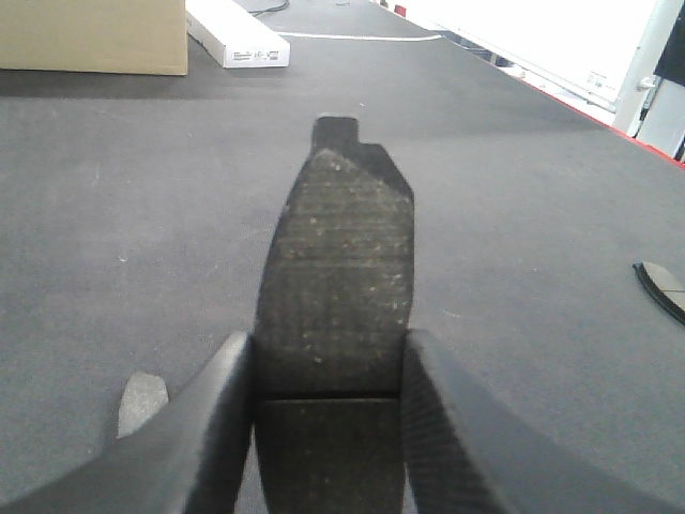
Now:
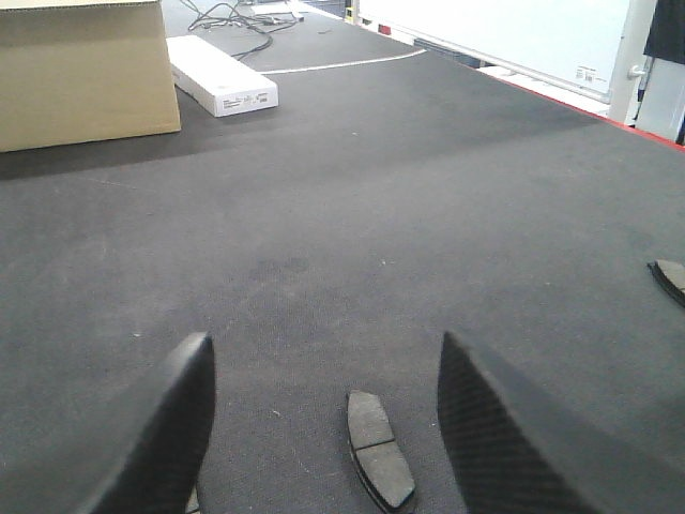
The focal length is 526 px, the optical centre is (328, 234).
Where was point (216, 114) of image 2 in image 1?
[225, 64]
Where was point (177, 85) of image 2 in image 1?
[188, 31]
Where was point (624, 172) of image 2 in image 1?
[621, 178]
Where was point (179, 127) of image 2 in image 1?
[185, 72]
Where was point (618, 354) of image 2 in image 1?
[594, 342]
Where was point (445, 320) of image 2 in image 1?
[431, 289]
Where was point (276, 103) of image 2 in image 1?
[286, 63]
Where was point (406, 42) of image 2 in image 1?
[422, 26]
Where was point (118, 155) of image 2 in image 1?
[120, 90]
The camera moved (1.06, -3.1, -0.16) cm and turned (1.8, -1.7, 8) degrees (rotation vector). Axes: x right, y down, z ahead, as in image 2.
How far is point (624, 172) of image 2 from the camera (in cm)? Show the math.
In image 1: (621, 178)
Lens distortion: small
Corrected for the turn = (621, 178) rotated by (-1.8, 1.7, -8) degrees = (631, 152)
Disparity in y = 152 - 172 = -20 px
Pixels from centre = 152 - 234 = -82 px
Depth = (focal length × move down - pixels from centre × move ahead) / disparity = (526 × (-3.1) - (-82) × (-0.16)) / (-20) = (-1630.6 - 13.12) / (-20) = -1643.72 / (-20) = 82.2 cm
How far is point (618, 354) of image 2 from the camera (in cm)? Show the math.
In image 1: (594, 342)
Lens distortion: small
Corrected for the turn = (594, 342) rotated by (-1.8, 1.7, -8) degrees = (629, 321)
Disparity in y = 321 - 354 = -33 px
Pixels from centre = 321 - 234 = 87 px
Depth = (focal length × move down - pixels from centre × move ahead) / disparity = (526 × (-3.1) - 87 × (-0.16)) / (-33) = (-1630.6 - (-13.92)) / (-33) = -1616.68 / (-33) = 49.0 cm
